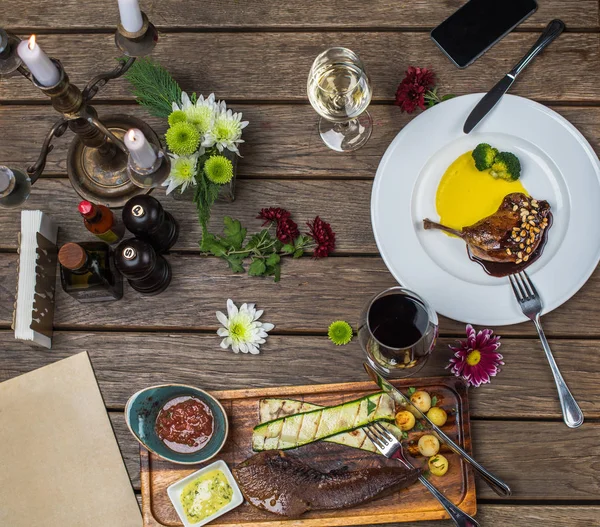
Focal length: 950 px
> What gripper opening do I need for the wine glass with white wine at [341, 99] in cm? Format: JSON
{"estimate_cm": 7.5}
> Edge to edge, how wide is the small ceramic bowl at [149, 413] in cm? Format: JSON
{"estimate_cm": 9.1}
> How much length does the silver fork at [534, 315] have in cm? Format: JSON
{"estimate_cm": 19.6}
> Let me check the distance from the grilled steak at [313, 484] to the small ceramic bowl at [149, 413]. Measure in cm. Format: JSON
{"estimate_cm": 21.5}
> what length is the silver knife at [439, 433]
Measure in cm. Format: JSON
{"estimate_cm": 22.9}
